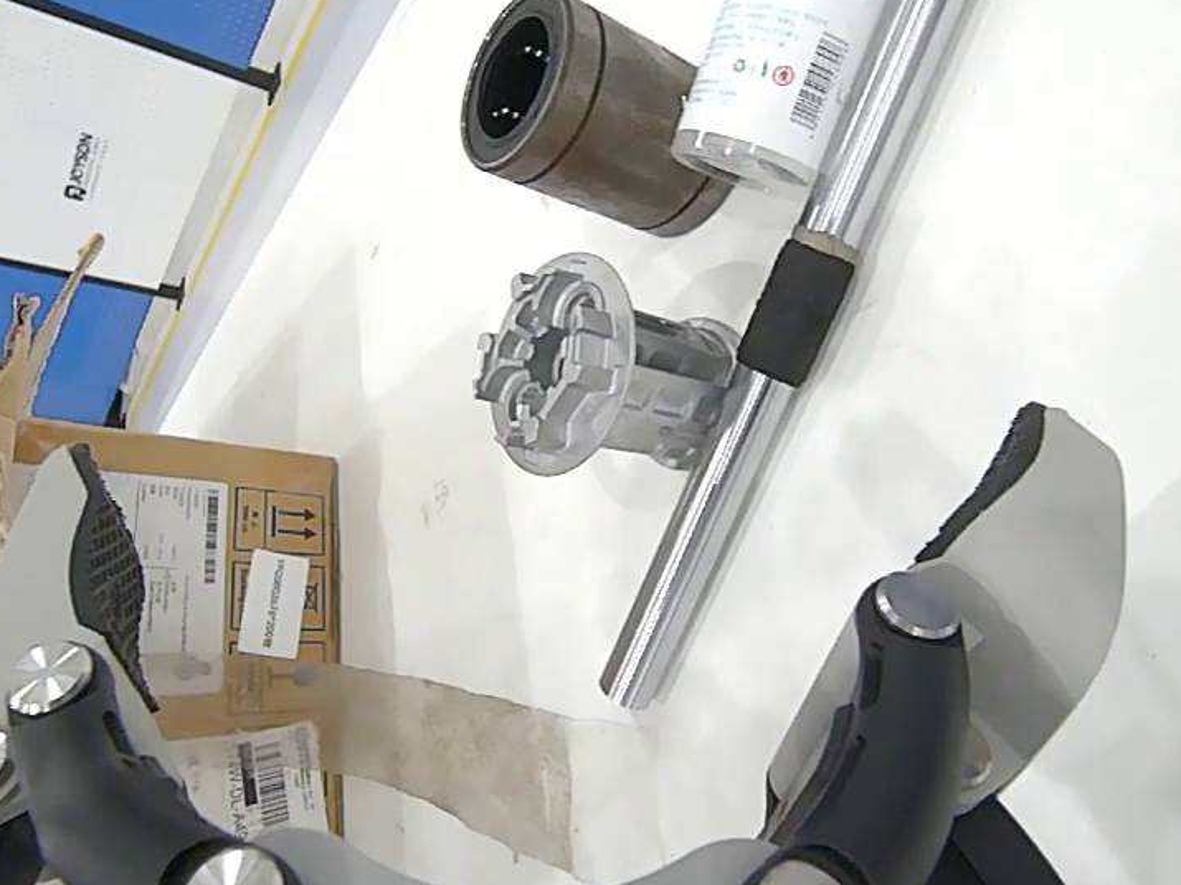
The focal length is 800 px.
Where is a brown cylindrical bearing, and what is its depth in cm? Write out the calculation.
Pixel: (572, 104)
Edge pixels: (571, 201), (638, 34)
Apparent size = √((638 − 571)² + (201 − 34)²) = 180 px
Physical size ≈ 4.8 cm
Depth = focal length × physical size / apparent size = 800 × 4.8 / 180 = 21.3 cm
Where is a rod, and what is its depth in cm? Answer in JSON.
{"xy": [896, 86], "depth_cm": 18.5}
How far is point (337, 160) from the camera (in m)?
0.523
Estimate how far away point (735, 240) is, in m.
0.236
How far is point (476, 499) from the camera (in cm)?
33.1
